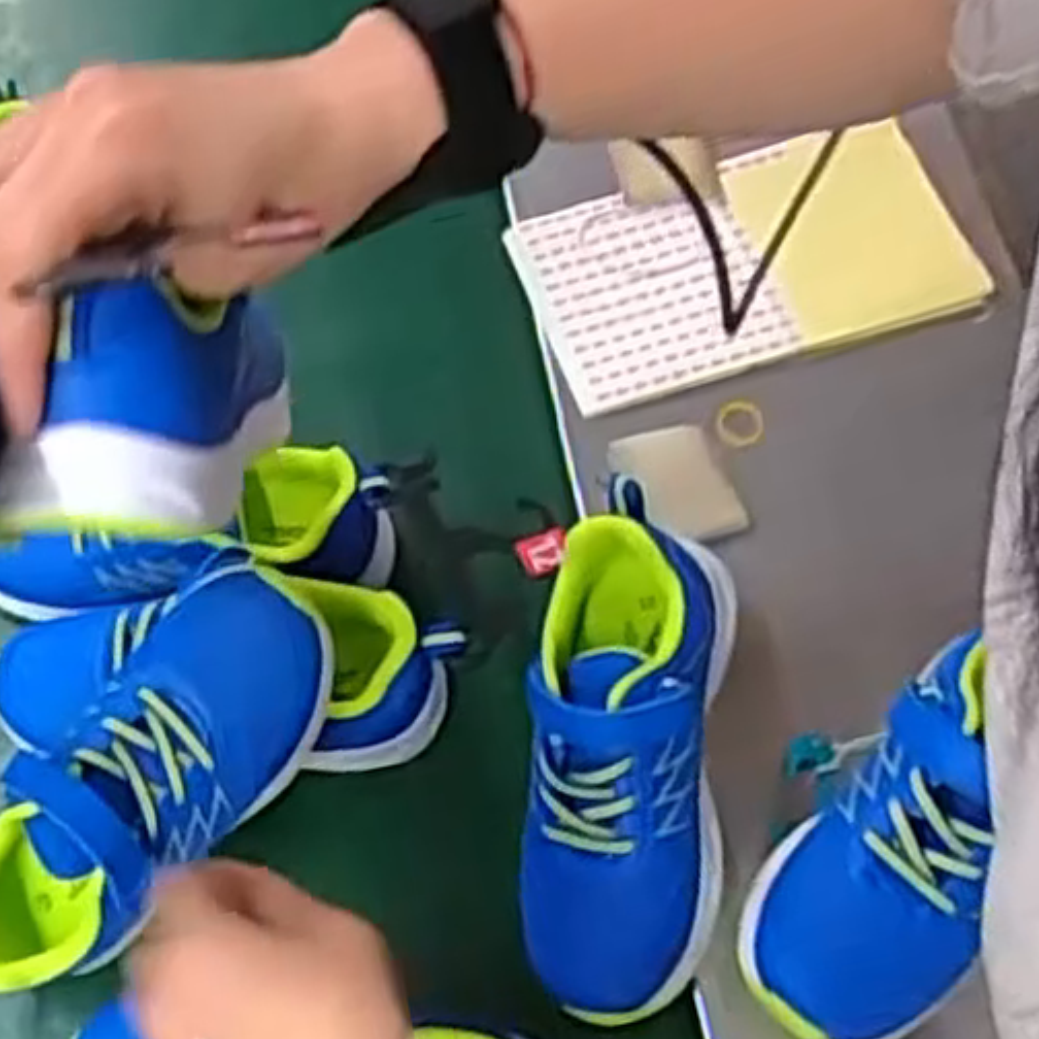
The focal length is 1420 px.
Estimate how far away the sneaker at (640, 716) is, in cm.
58.0
